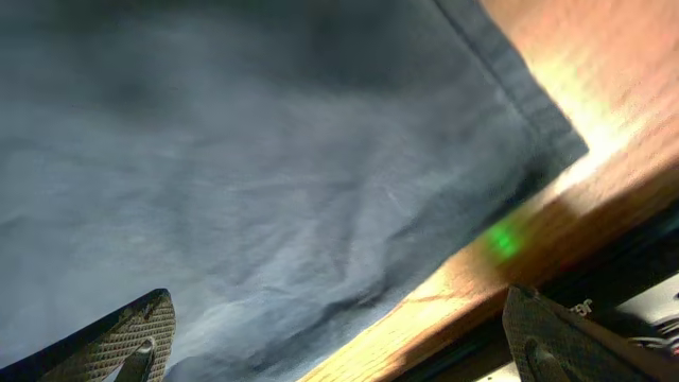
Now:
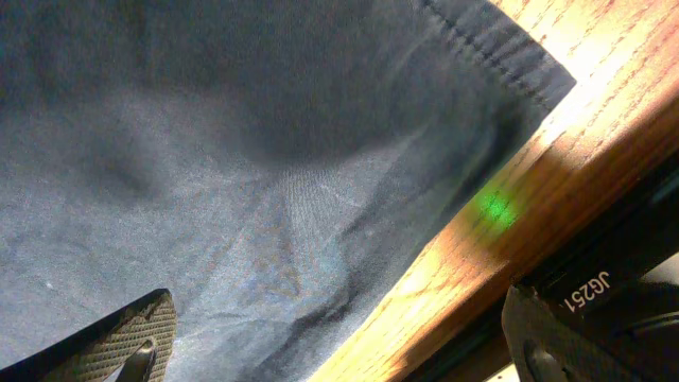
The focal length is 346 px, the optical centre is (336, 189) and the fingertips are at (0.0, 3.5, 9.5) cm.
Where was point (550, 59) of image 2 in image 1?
[573, 131]
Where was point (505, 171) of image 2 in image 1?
[522, 209]
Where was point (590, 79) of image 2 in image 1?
[599, 150]
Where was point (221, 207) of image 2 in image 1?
[301, 198]
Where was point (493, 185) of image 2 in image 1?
[508, 220]
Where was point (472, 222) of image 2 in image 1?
[484, 248]
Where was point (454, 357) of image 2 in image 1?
[448, 360]
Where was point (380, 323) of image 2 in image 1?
[391, 321]
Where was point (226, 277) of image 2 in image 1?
[285, 257]
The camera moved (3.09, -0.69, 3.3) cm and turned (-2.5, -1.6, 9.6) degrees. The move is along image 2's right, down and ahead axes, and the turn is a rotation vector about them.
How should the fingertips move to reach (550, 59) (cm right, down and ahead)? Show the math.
Same point in image 1: (573, 131)
Lens distortion: small, but the point shifts too little to triangulate reliably
Depth by eye ≈ 9.9 cm
Right of the camera = (x - centre x) × depth / focal length = (550 - 336) × 9.9 / 346 = 6.1 cm
Down from the camera = (y - centre y) × depth / focal length = (59 - 189) × 9.9 / 346 = -3.7 cm
From the fingertips = (right, down, depth) - fingertips = (6.1, -3.7, 9.9) - (0.0, 3.5, 9.5) = (6.1, -7.2, 0.4) cm
Would the fingertips close on that exact spot? no
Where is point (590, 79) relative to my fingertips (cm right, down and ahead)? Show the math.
Same point in image 1: (599, 150)
Lens distortion: small, but the point shifts too little to triangulate reliably
Depth by eye ≈ 10.3 cm
Right of the camera = (x - centre x) × depth / focal length = (590 - 336) × 10.3 / 346 = 7.6 cm
Down from the camera = (y - centre y) × depth / focal length = (79 - 189) × 10.3 / 346 = -3.3 cm
From the fingertips = (right, down, depth) - fingertips = (7.6, -3.3, 10.3) - (0.0, 3.5, 9.5) = (7.6, -6.8, 0.8) cm
Would the fingertips close on that exact spot? no
